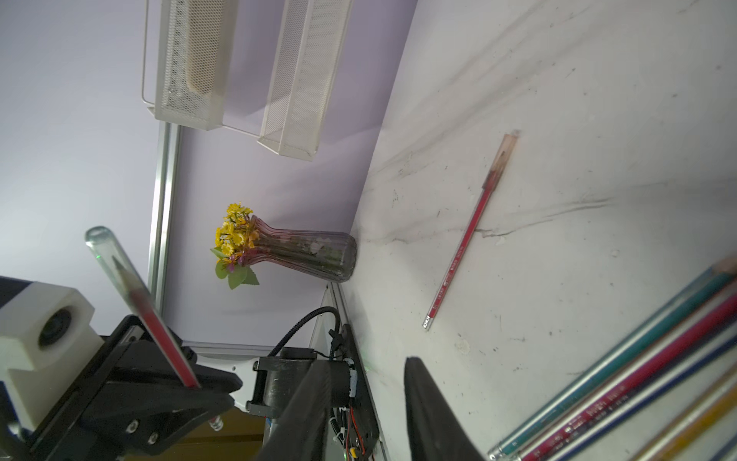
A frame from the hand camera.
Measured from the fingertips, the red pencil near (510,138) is 217 millimetres away.
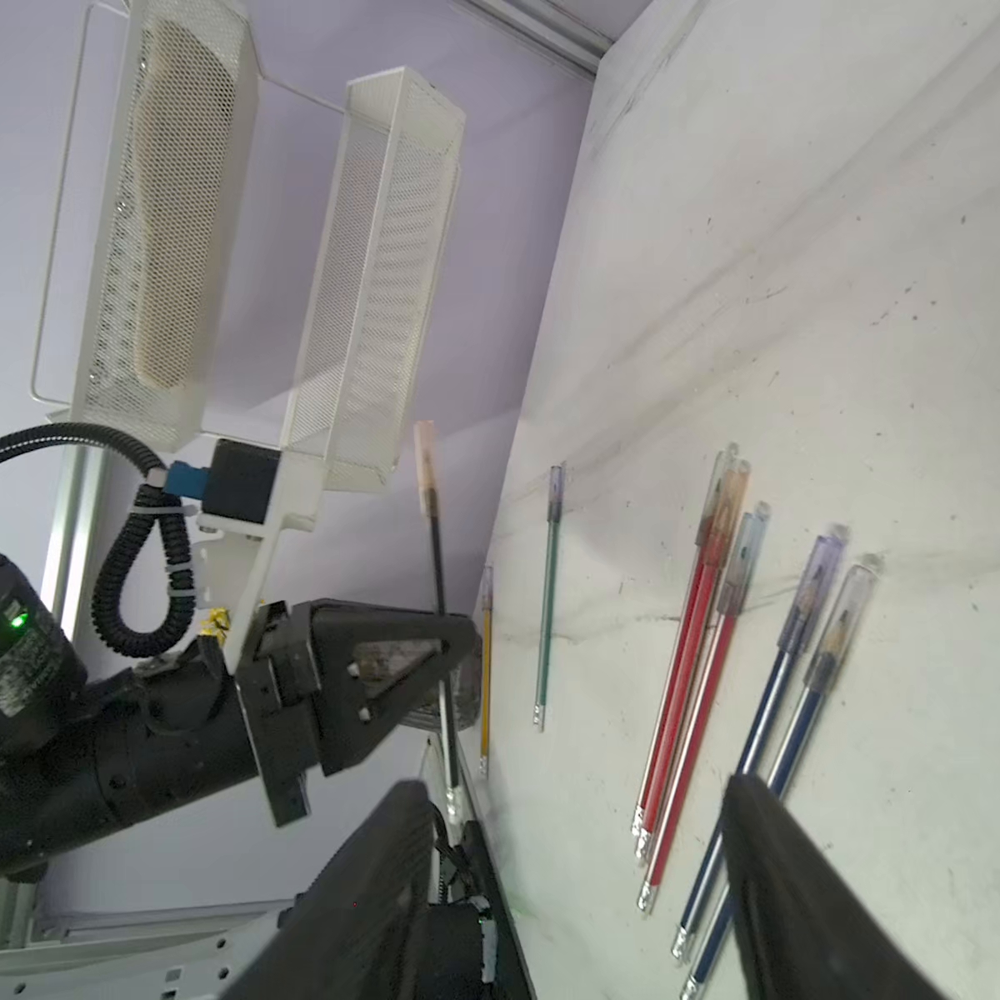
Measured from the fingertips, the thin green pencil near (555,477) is 412 millimetres away.
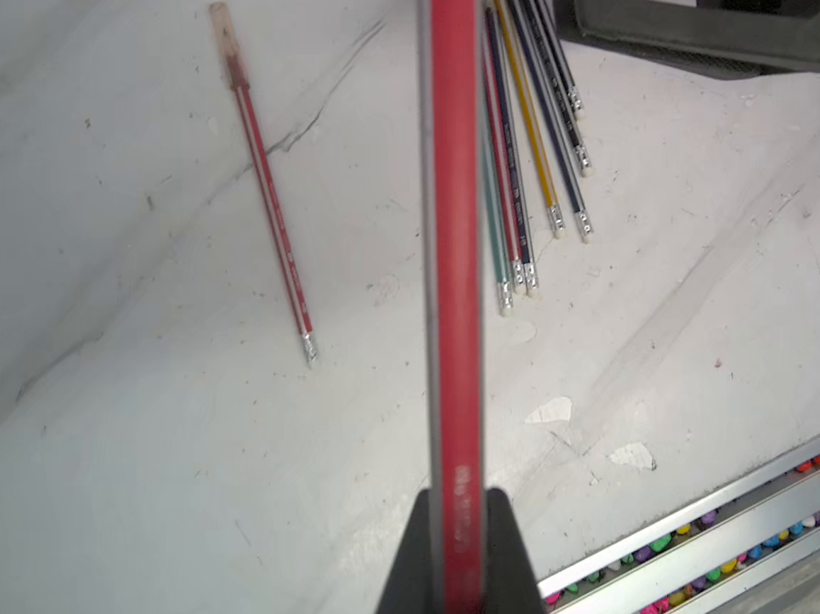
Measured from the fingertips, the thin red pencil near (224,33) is 280 millimetres away.
